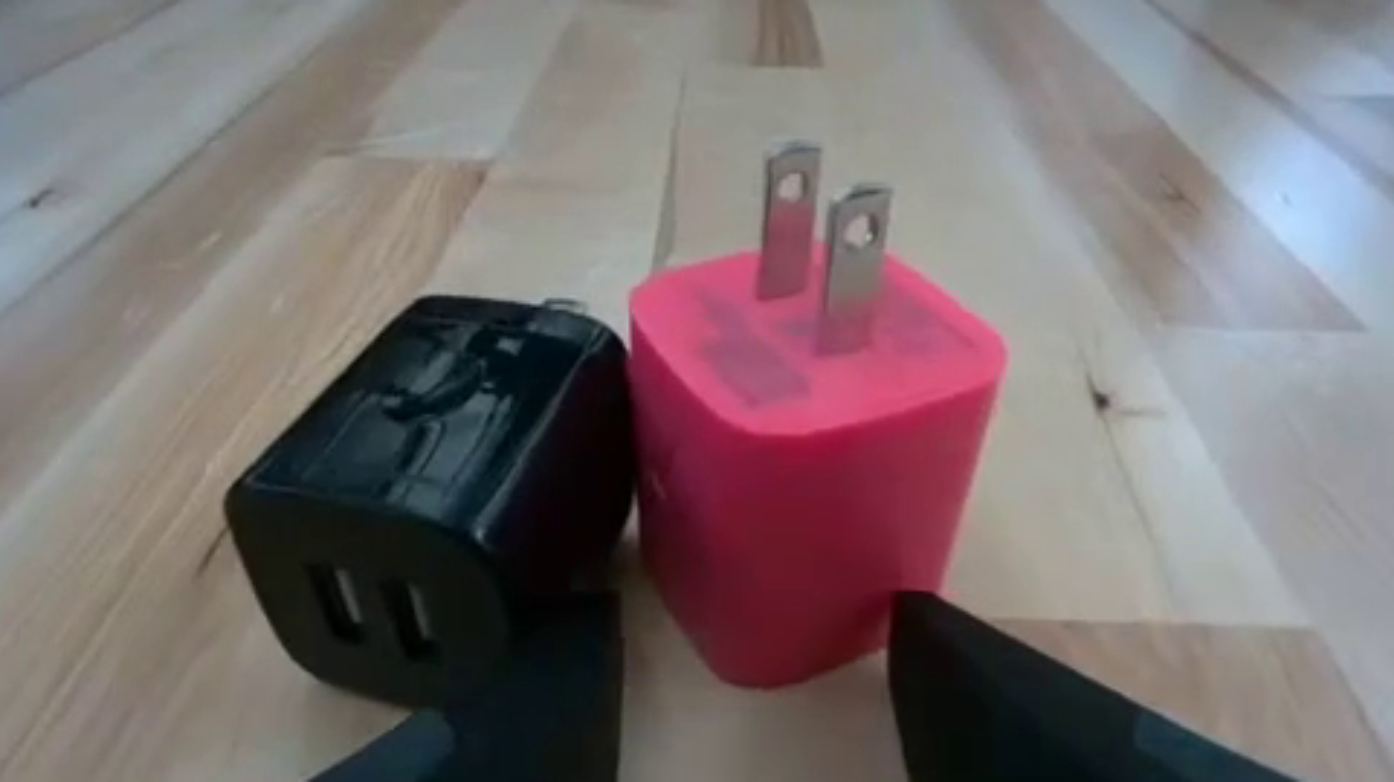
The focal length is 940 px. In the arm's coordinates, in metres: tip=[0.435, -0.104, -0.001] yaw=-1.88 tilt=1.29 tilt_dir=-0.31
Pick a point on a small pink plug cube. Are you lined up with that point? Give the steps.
Small pink plug cube: pixel (812, 479)
Going straight down, the gripper lands at: (762, 636)
Gap right in the image ≈ 0.002 m
Gap up in the image ≈ -0.007 m (measured in the arm's xy plane; from this camera angle, the point appears above the landing spot)
Image right, in the arm's axes = (cos(yaw), sin(yaw)) = (cos(-1.88), sin(-1.88)) = (-0.304, -0.953)
Image up, in the arm's axes = (-sin(yaw), cos(yaw)) = (0.953, -0.304)
Move = gap right · image right + gap up · image up = 0.002 · (-0.304, -0.953) + (-0.007) · (0.953, -0.304) = (-0.007, 0.000) m
New position = tip + move = (0.435, -0.104) + (-0.007, 0.000) = (0.428, -0.104) m
Distance to move = √((-0.007)² + 0.000²) = 0.007 m
Lined up (within 0.02 m)? 0.007 < 0.02, so yes
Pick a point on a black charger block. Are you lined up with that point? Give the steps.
Black charger block: pixel (433, 499)
Going straight down, the gripper lands at: (762, 636)
Gap right in the image ≈ -0.033 m
Gap up in the image ≈ -0.008 m (measured in the arm's xy plane; from this camera angle, the point appears above the landing spot)
Image right, in the arm's axes = (cos(yaw), sin(yaw)) = (cos(-1.88), sin(-1.88)) = (-0.304, -0.953)
Image up, in the arm's axes = (-sin(yaw), cos(yaw)) = (0.953, -0.304)
Move = gap right · image right + gap up · image up = -0.033 · (-0.304, -0.953) + (-0.008) · (0.953, -0.304) = (0.002, 0.034) m
New position = tip + move = (0.435, -0.104) + (0.002, 0.034) = (0.437, -0.070) m
Distance to move = √(0.002² + 0.034²) = 0.034 m
Lined up (within 0.02 m)? 0.034 ≥ 0.02, so no
